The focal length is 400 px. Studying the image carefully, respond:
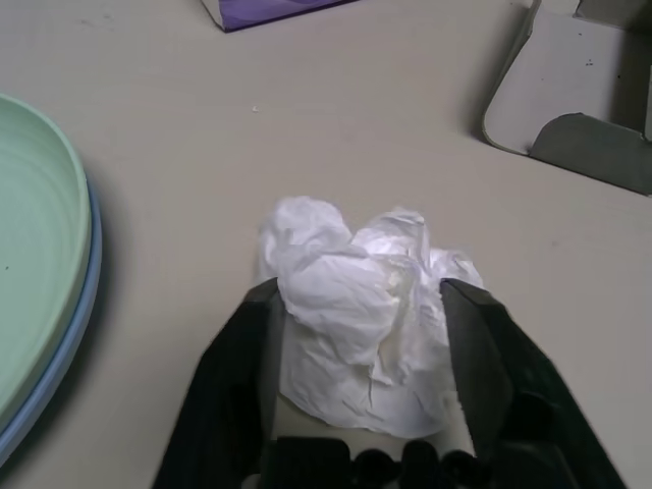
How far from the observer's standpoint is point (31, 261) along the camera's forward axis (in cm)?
14.5

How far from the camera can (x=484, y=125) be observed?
0.202m

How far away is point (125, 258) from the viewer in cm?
16.1

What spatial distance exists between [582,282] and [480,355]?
0.318 ft

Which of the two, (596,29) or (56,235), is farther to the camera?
(596,29)

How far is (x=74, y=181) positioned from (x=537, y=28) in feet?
0.933

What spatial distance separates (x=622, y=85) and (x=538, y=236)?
13.3cm

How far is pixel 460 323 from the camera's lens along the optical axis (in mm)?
98

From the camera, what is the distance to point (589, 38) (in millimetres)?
252

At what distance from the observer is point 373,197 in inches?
7.05

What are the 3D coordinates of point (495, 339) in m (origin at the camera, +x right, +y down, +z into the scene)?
(0.033, 0.019, 0.080)

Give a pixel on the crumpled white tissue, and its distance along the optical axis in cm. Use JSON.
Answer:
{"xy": [357, 305], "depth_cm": 10.5}

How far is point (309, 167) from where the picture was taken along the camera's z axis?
189 millimetres

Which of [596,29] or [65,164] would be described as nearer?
[65,164]

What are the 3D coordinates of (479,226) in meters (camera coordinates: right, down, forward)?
(0.064, -0.009, 0.171)

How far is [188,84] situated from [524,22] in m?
0.221

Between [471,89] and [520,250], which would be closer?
[520,250]

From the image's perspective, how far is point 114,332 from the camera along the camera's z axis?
0.470ft
